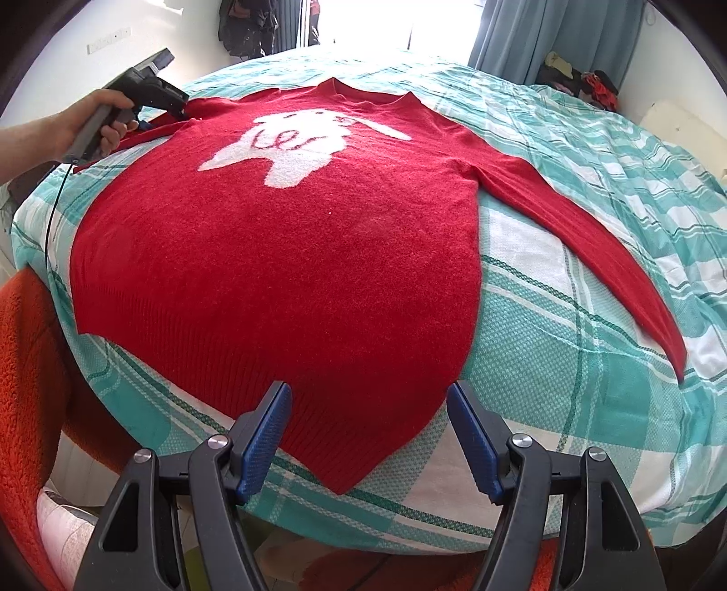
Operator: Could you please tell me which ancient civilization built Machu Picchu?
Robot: The Inca civilization.
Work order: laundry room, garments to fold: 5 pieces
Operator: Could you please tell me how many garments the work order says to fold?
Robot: 5 pieces
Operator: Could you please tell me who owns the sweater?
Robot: I'm afraid the photo can't tell me who owns it.
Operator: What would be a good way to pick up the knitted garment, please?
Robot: Grip it gently by a thick fold of fabric and lift slowly, so the knit doesn't stretch or snag.
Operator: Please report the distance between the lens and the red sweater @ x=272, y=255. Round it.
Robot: 15 cm
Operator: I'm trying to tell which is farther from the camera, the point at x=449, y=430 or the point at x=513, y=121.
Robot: the point at x=513, y=121
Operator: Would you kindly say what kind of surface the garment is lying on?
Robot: A bed with a plaid cover.
